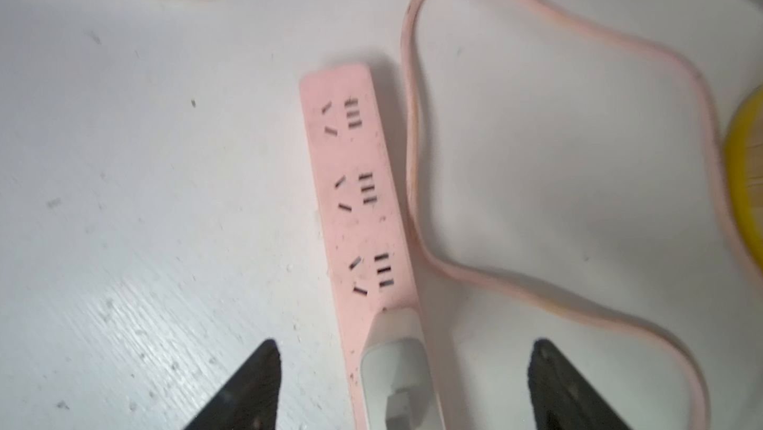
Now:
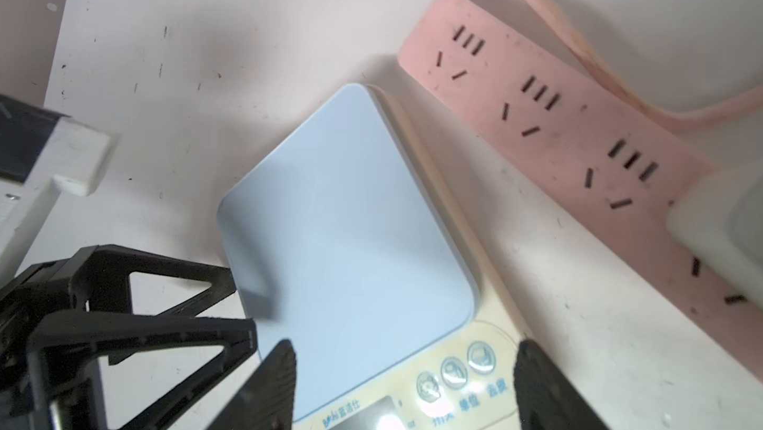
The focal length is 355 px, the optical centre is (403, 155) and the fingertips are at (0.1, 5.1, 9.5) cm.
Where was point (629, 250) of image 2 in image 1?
[343, 322]
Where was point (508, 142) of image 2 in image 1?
[327, 202]
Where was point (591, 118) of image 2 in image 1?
[382, 228]
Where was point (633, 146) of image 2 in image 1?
[390, 262]
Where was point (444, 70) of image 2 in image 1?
[324, 119]
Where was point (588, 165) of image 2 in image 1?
[360, 255]
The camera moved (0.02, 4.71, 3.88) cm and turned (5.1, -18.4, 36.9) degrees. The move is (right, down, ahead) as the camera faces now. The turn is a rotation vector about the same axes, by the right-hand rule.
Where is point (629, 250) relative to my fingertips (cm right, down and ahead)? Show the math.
Match in image 1: (343, 322)
Lens distortion: small, but non-square pixels can throw off triangulation
Depth by eye ≈ 13.0 cm
Right of the camera ≈ 8.3 cm
Down from the camera ≈ 3.3 cm
Offset = (right, down, depth) − fingertips = (8.3, 3.3, 13.0) − (0.1, 5.1, 9.5) = (8.2, -1.8, 3.5) cm
Would the fingertips close on that exact spot? no
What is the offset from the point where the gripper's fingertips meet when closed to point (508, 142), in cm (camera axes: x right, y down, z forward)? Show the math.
Match in image 1: (327, 202)
Lens distortion: small
With the camera's turn undone = (327, 202) rotated by (-5.1, 18.4, -36.9) degrees = (489, 234)
Disparity in y = 234 − 142 = 92 px
Pixels from centre = 234 − 155 = 79 px
Depth = (focal length × move down − pixels from centre × move ahead) ÷ disparity = (355 × 4.71 − 79 × 3.88) ÷ 92 = (1672.05 − 306.52) ÷ 92 = 1365.53 ÷ 92 = 14.8 cm
Right of the camera = (x − centre x) × depth ÷ focal length = (508 − 403) × 14.8 ÷ 355 = 4.4 cm
Down from the camera = (y − centre y) × depth ÷ focal length = (142 − 155) × 14.8 ÷ 355 = -0.5 cm
Offset = (right, down, depth) − fingertips = (4.4, -0.5, 14.8) − (0.1, 5.1, 9.5) = (4.3, -5.6, 5.3) cm
Would the fingertips close on that exact spot? no
